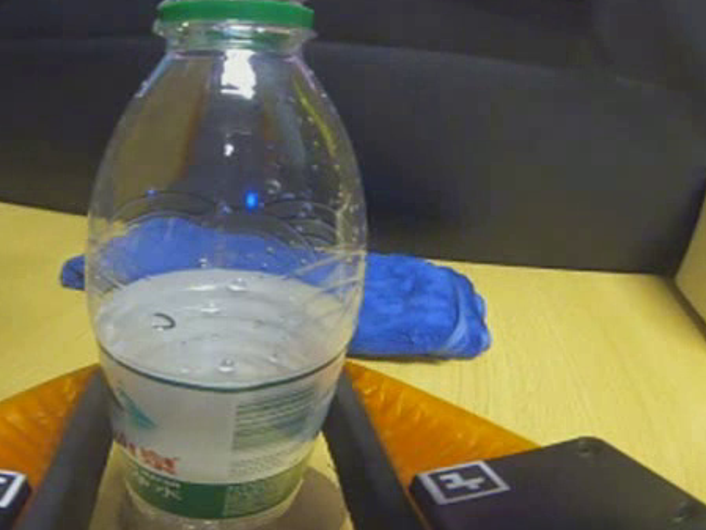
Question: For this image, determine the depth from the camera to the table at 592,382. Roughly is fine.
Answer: The camera is 329 mm from the table at 592,382.

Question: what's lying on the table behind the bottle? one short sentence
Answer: A blue cloth is lying on the table behind the bottle.

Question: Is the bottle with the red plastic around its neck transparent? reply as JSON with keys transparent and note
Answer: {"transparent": true, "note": "the plastic around the bottle's neck is green, not red"}

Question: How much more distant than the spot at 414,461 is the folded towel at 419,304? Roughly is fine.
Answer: It's 270 mm deeper.

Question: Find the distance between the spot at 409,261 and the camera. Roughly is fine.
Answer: About 458 mm from the camera.

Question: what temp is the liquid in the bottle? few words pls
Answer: Can't tell from a photo.

